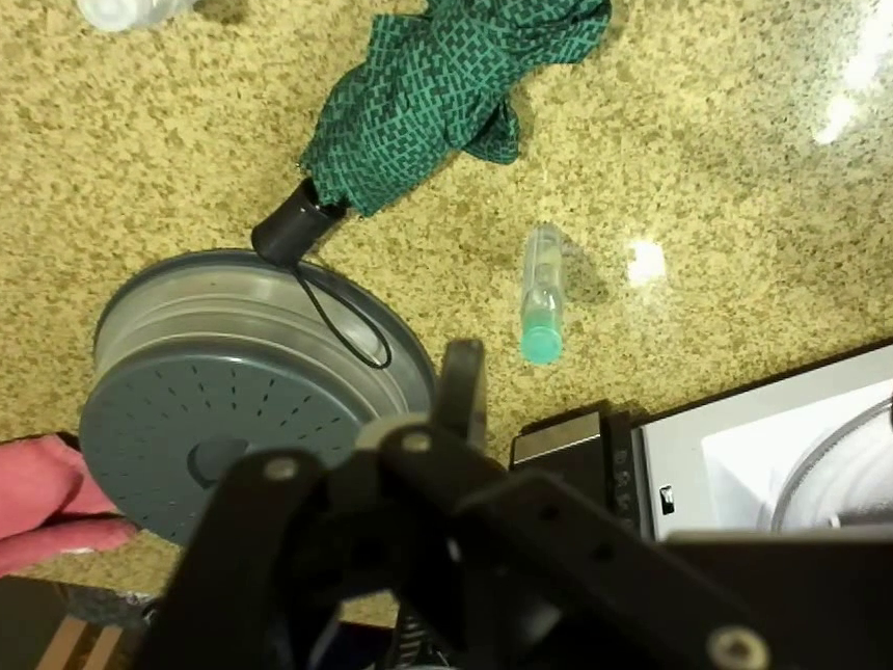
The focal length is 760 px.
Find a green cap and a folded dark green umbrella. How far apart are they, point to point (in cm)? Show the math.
Green cap: pixel (542, 344), depth: about 42.8 cm
Folded dark green umbrella: pixel (456, 78), depth: about 39.8 cm
Gap across the image: about 14.8 cm
Depth gap = 42.8 - 39.8 = 3.0 cm
Total distance = sqrt(gap across the image^2 + depth gap^2) = sqrt(14.8^2 + 3.0^2) = 15.1 cm
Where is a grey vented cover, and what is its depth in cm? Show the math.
Location: (167, 431)
Edges: (83, 453), (370, 294)
Size in the image = sqrt((370 - 83)^2 + (453 - 294)^2) = 328 px
Actual size: about 22.1 cm
Depth = focal length * actual size / size in the image = 760 * 22.1 / 328 = 51.2 cm
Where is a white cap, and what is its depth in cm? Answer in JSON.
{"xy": [110, 3], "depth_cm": 34.5}
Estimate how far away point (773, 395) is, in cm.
55.8
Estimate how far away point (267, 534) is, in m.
0.09
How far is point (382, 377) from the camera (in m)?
0.54
